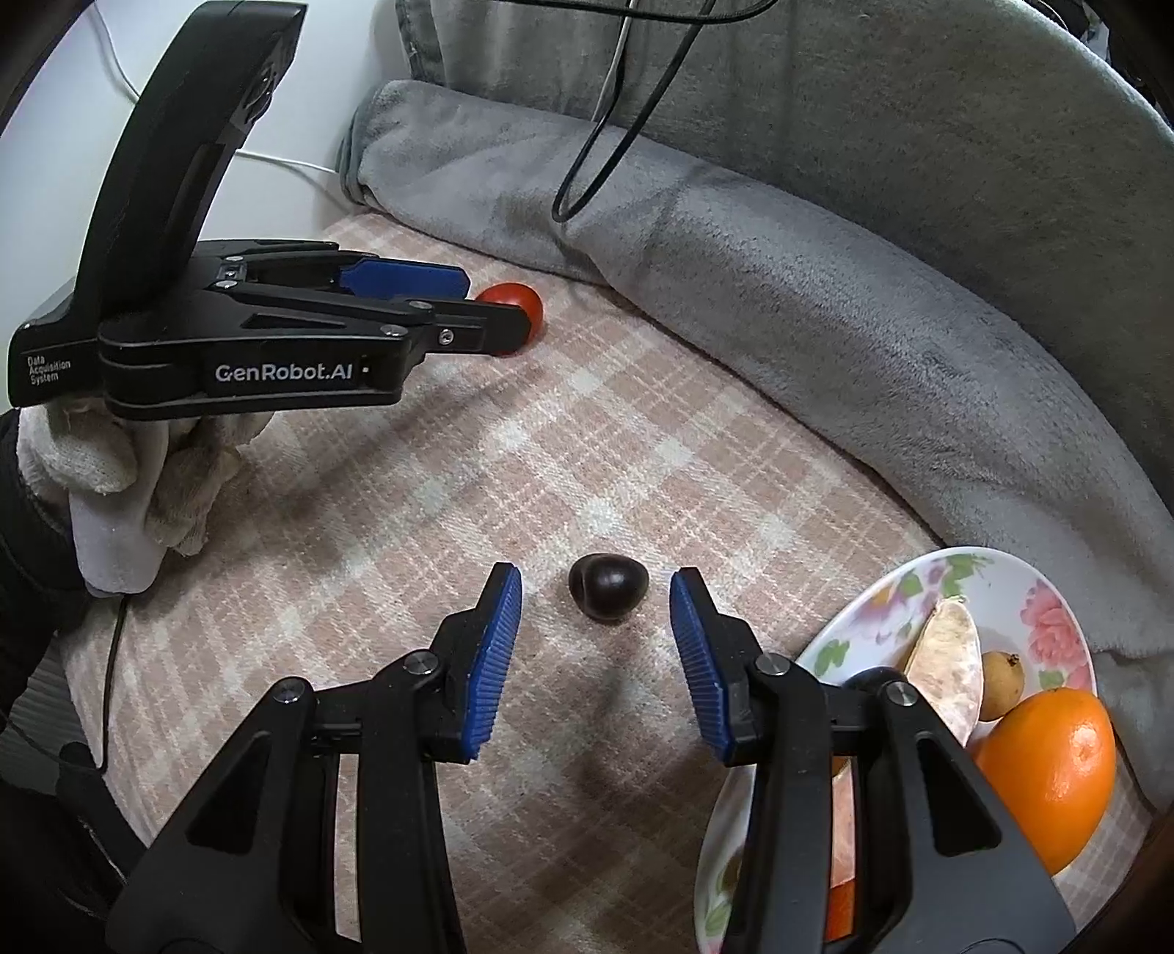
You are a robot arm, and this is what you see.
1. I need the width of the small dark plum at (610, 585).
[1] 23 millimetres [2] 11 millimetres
[1]
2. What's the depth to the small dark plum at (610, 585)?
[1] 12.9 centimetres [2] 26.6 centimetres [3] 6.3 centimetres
[1]
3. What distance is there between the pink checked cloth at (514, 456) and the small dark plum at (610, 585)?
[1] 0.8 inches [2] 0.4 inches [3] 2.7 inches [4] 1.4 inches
[3]
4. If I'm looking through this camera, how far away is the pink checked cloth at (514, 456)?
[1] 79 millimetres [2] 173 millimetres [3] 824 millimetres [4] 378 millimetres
[2]
